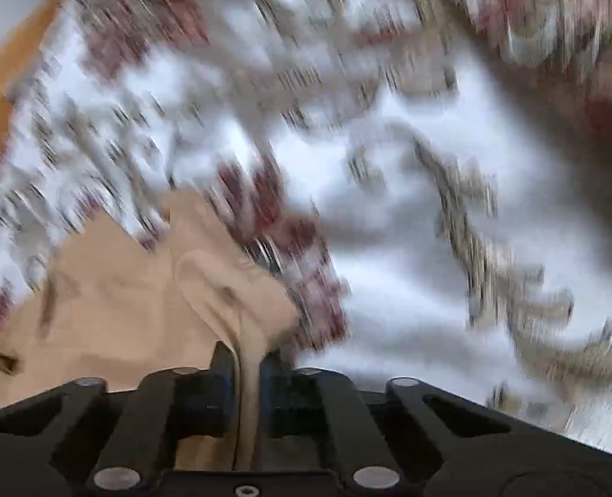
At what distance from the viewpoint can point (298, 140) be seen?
251 millimetres

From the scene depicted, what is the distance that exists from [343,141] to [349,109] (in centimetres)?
2.0

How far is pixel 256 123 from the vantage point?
0.923 ft

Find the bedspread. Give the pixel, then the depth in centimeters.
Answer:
[420,204], 19.3 centimeters

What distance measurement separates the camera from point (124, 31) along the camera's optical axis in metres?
0.39

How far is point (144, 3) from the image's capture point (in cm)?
40.4

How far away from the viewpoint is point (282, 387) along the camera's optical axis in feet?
0.33

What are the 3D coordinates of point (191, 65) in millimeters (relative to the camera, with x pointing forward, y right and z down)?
(363, -99, -164)

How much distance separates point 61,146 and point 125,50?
4.83 inches

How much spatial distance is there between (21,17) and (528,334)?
765 millimetres

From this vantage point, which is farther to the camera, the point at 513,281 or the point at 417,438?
the point at 513,281

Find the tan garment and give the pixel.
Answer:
(148,298)

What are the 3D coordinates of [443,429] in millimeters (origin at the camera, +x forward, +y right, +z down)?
(72, 25, 32)

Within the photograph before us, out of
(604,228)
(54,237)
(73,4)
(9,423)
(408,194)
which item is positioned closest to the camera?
(9,423)

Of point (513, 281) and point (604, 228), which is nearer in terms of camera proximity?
point (604, 228)

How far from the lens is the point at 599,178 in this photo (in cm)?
13.9

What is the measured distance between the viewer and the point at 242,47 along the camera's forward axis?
367mm

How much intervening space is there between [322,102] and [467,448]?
22.2 cm

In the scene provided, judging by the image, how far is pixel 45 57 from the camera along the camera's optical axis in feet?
1.51
